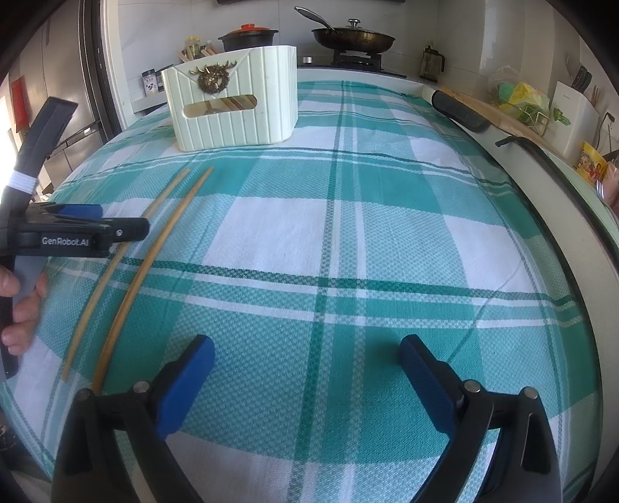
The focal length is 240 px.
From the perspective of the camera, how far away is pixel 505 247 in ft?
0.50

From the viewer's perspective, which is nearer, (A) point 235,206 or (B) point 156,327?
(B) point 156,327

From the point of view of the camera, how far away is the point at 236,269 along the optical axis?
14.3 cm

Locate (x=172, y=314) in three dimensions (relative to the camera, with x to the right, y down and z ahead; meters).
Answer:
(-0.079, 0.028, 0.123)

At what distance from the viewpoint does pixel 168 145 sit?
293 mm

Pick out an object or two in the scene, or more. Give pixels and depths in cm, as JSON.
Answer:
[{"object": "holder", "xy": [231, 108], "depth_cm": 22.1}]

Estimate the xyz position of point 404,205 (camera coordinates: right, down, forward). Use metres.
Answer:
(0.083, -0.052, 0.182)

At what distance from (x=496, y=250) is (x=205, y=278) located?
224mm

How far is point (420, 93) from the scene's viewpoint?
19.94 inches

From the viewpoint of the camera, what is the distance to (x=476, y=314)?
4.69 inches

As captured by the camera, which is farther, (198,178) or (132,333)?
(198,178)

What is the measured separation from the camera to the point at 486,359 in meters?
0.10

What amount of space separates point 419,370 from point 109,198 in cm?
34.3

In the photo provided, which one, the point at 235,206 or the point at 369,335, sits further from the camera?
the point at 235,206

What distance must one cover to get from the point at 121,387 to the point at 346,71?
795mm

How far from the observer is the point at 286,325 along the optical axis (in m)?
0.12

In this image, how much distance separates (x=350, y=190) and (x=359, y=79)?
594 mm

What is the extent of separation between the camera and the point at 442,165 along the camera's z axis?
234mm
